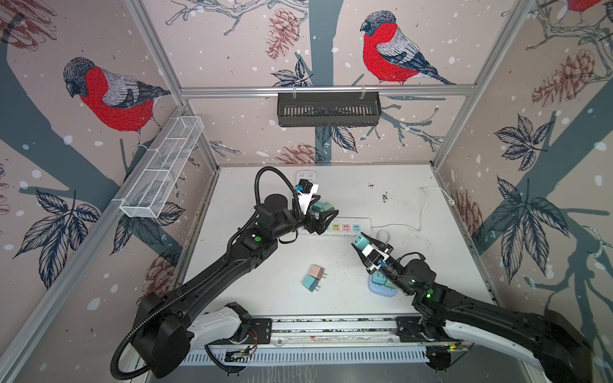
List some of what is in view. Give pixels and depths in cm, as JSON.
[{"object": "teal green front adapter", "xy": [312, 284], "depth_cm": 82.2}, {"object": "pink plug adapter", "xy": [316, 272], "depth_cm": 84.9}, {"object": "black hanging wire basket", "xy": [295, 109], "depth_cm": 95.8}]
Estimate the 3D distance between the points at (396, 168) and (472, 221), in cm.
41.4
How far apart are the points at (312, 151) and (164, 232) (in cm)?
74.4
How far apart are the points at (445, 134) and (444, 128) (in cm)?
3.2
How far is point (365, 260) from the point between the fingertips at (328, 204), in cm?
19.5
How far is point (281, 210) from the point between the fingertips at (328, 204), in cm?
20.5
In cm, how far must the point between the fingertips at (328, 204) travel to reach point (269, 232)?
21.8
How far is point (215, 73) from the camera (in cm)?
90.9
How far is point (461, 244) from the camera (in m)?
0.948
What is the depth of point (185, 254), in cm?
97.9
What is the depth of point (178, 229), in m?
0.980
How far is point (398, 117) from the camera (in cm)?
107.0
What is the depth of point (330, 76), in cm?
93.7
